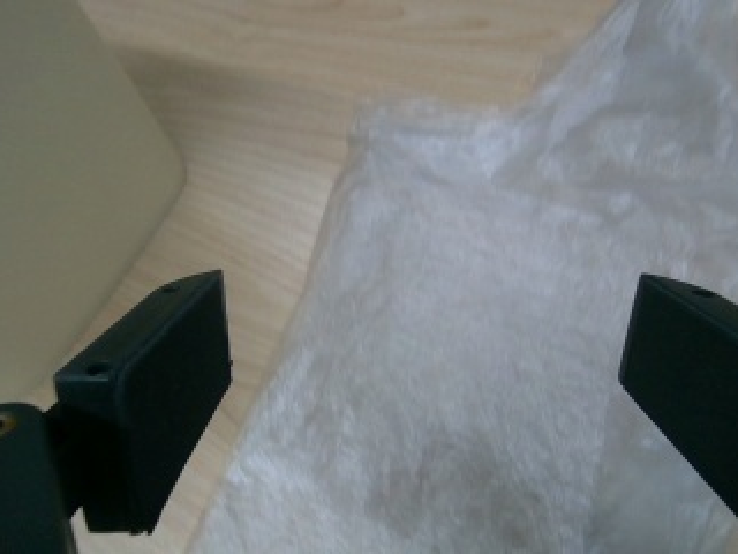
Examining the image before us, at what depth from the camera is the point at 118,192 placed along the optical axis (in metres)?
0.211

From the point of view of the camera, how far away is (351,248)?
20.8cm

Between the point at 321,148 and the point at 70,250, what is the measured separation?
0.116 m

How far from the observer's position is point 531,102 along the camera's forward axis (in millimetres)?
228

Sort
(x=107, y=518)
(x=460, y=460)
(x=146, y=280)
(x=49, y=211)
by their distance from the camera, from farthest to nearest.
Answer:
(x=146, y=280)
(x=49, y=211)
(x=460, y=460)
(x=107, y=518)

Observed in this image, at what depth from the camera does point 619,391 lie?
0.159 metres

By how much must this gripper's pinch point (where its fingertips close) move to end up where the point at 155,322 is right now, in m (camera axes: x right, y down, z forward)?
(-0.042, 0.000, -0.037)

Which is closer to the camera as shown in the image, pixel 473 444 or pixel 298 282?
pixel 473 444

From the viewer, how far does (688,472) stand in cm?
14.3

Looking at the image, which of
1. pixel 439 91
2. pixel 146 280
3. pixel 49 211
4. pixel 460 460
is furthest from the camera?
pixel 439 91

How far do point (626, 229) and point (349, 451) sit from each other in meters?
0.129

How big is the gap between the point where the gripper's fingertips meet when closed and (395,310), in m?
0.077

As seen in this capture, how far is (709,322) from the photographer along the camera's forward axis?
7.5 cm

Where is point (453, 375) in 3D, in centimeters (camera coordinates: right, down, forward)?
(2.9, 3.4, 17.2)

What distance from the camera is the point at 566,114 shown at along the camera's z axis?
22.0 cm

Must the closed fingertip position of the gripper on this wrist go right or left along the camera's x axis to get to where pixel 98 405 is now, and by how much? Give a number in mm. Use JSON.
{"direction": "left", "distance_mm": 44}

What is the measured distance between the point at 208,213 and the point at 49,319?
7.8cm

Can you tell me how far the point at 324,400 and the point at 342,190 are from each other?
3.73 inches

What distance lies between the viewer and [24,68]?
0.531 feet

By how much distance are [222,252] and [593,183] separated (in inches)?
6.22

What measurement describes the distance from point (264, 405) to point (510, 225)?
116mm

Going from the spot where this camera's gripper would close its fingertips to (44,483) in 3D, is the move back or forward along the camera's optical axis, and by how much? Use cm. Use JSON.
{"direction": "back", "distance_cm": 6.2}

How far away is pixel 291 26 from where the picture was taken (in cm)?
29.6

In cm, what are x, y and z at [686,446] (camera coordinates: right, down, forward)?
(5.1, 2.7, 8.0)

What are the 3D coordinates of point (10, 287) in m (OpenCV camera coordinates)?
(-0.129, 0.004, 0.181)

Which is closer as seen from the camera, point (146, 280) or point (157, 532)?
point (157, 532)
